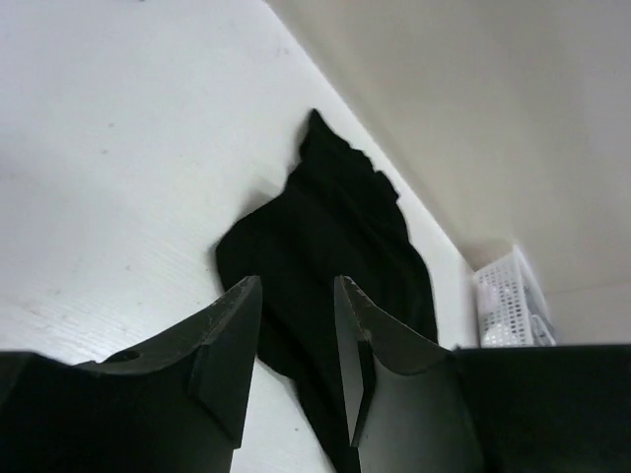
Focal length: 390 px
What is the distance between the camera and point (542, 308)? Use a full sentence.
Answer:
In this image, the depth of point (542, 308) is roughly 893 millimetres.
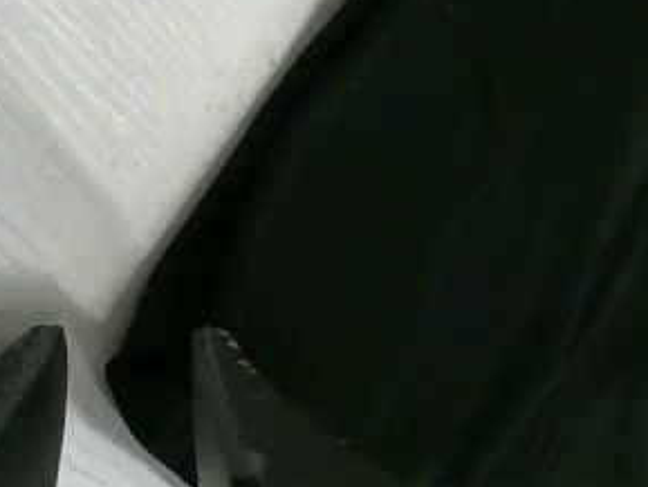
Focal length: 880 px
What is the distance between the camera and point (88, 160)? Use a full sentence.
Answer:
In this image, the depth of point (88, 160) is roughly 151 millimetres.
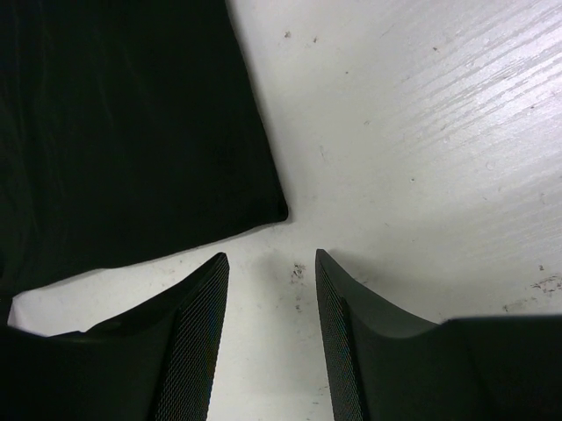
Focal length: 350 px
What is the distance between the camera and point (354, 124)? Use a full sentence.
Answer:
In this image, the depth of point (354, 124) is roughly 141 millimetres.
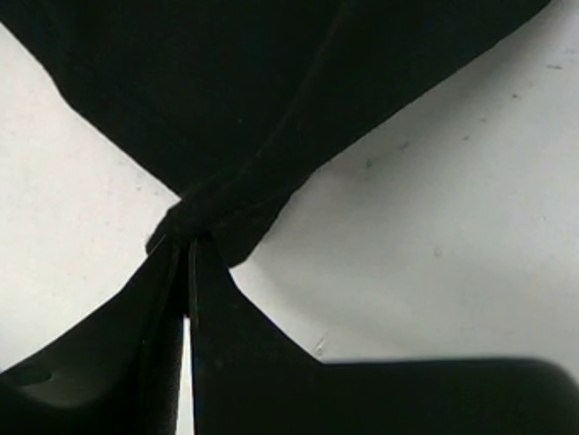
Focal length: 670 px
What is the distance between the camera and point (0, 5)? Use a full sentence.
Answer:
In this image, the depth of point (0, 5) is roughly 311 millimetres.
